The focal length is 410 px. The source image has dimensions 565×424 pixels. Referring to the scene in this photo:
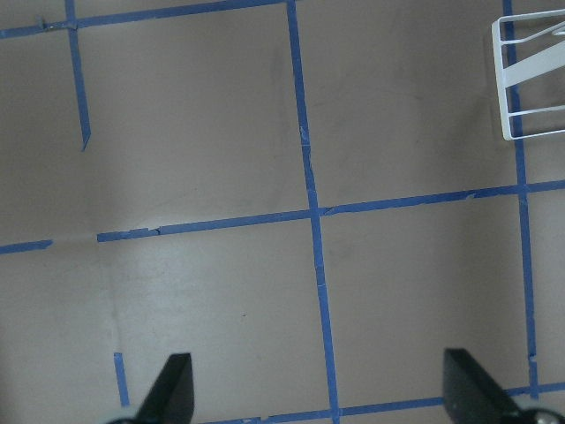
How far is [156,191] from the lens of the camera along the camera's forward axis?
0.466 metres

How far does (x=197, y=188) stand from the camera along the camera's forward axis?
1.530 ft

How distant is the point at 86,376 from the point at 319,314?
11.21 inches

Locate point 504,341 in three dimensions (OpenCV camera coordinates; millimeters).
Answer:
(257, 157, 483)

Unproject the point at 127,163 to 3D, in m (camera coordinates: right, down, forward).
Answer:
(-0.182, -0.052, 0.464)

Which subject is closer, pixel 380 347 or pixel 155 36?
pixel 155 36

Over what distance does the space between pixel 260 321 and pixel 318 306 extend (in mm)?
70

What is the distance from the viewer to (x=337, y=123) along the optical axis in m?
0.462

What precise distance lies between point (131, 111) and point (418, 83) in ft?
1.067

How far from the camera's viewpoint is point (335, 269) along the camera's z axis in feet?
1.558

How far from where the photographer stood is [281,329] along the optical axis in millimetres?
480

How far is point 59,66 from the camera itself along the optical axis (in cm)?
45.4

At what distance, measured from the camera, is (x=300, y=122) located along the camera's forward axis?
461mm

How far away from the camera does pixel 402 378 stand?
1.594 ft

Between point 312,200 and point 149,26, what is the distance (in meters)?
0.266
